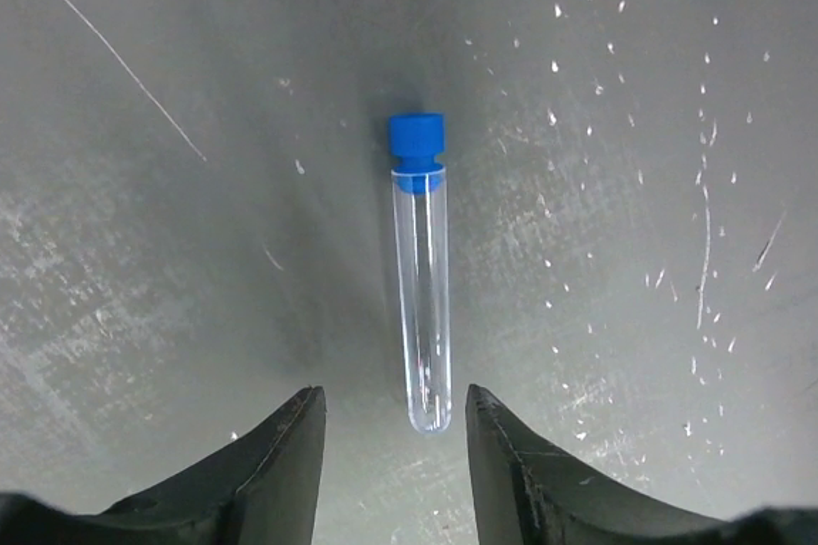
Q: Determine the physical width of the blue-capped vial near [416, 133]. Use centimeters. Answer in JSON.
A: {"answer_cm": 1.3}
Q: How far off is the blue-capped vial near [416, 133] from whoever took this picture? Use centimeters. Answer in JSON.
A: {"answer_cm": 12.4}
